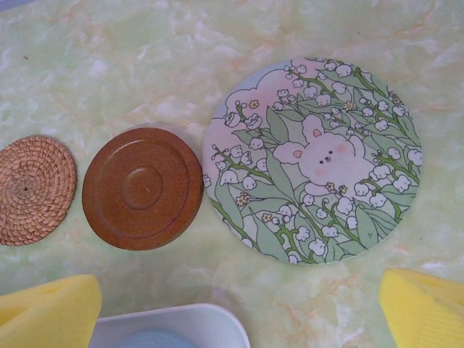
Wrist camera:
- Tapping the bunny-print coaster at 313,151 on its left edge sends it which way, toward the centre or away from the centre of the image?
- Away from the centre.
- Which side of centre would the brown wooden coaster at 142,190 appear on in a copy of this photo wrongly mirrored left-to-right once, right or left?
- Right.
